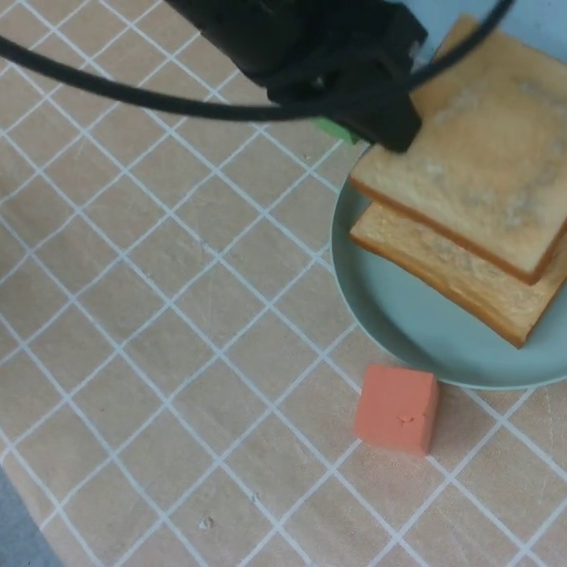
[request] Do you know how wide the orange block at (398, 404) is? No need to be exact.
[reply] About 4 centimetres.
